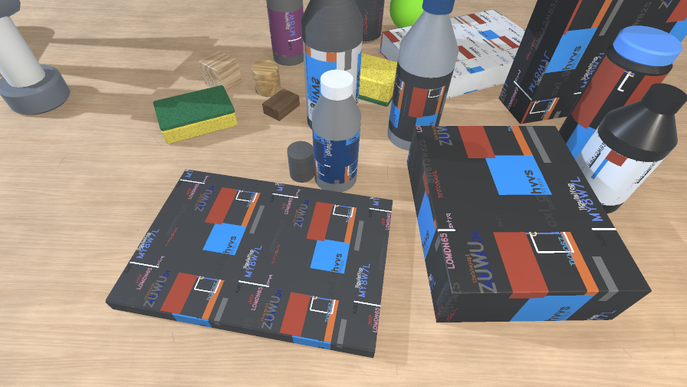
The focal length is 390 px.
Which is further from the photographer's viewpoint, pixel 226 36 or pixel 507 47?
pixel 226 36

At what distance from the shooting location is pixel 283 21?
1.806 ft

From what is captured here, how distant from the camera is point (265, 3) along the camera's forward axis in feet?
2.44

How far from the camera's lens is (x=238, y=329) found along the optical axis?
32.7cm

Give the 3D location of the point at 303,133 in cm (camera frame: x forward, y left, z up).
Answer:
(50.1, 5.2, 7.7)

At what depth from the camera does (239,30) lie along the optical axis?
2.207 ft

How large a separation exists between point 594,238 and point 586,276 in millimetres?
43

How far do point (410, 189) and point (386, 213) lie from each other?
0.199 ft

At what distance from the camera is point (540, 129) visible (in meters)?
0.43

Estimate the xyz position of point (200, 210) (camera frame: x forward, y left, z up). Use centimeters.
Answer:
(39.8, 14.8, -1.7)

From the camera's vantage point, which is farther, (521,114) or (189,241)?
(521,114)

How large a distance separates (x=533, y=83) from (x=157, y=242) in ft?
1.55

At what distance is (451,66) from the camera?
405 mm

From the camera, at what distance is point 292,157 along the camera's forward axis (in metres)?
0.42

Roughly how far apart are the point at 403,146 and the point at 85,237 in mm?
365

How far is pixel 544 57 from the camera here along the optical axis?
0.46 meters
